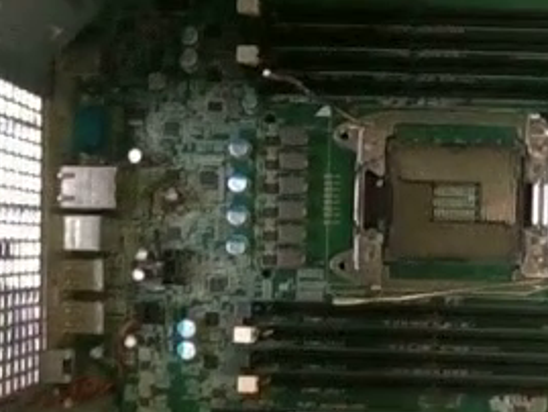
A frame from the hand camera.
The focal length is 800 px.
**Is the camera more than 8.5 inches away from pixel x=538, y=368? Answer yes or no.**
Yes.

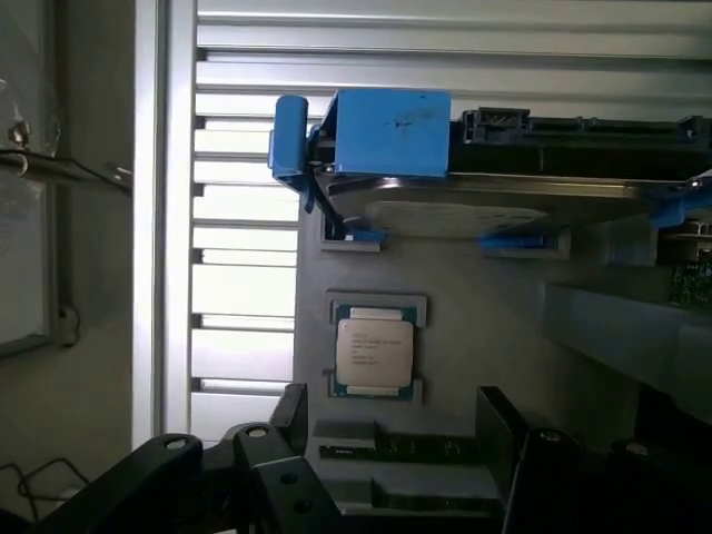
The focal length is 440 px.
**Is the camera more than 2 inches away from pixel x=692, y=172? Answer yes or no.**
Yes.

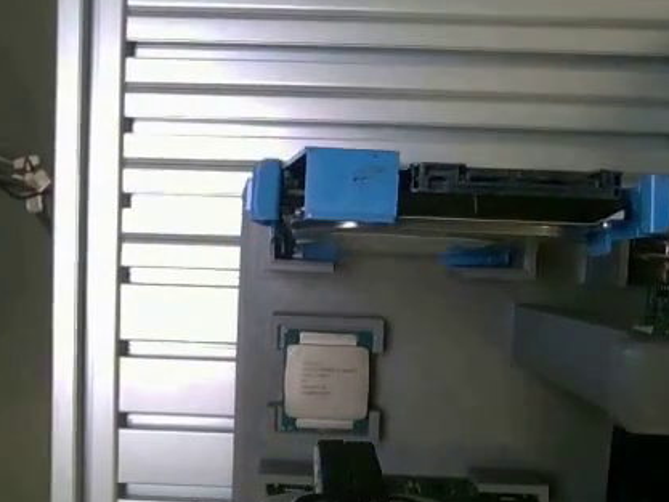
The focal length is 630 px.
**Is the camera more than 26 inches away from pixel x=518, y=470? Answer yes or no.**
No.

